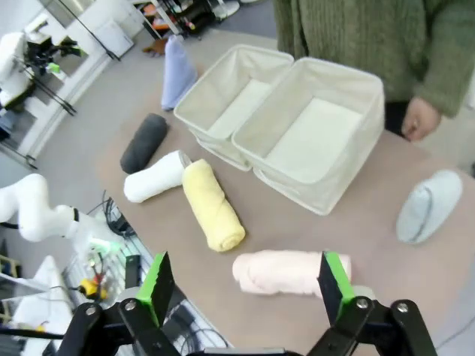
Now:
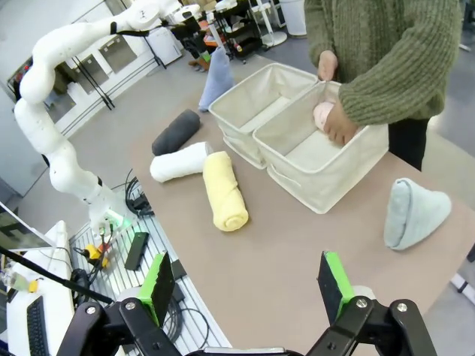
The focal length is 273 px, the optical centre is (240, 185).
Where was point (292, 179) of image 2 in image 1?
[287, 185]
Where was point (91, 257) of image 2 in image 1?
[88, 293]
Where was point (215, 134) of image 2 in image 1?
[186, 135]
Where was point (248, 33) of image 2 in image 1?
[198, 9]
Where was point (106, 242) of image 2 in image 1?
[99, 272]
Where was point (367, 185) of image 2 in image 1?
[368, 172]
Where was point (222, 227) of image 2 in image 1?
[219, 248]
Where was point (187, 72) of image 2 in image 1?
[142, 60]
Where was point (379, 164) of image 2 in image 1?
[377, 145]
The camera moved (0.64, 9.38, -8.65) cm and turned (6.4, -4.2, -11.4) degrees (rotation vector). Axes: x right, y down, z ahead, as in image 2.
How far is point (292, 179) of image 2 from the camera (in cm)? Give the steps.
Same point in image 1: (287, 185)
Lens distortion: small
Without the rotation = (287, 185) rotated by (-6.4, 4.2, 11.4) degrees = (304, 227)
Disparity in y = 227 - 179 = 48 px
Pixels from centre = 227 - 185 = 42 px
Depth = (focal length * move down - pixels from centre * move ahead) / disparity = (273 * 9.38 - 42 * (-8.65)) / 48 = (2560.74 - (-363.3)) / 48 = 2924.04 / 48 = 60.9 cm
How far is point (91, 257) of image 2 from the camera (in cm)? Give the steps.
Same point in image 1: (88, 293)
Lens distortion: too large to triangulate
Depth ~ 90.7 cm
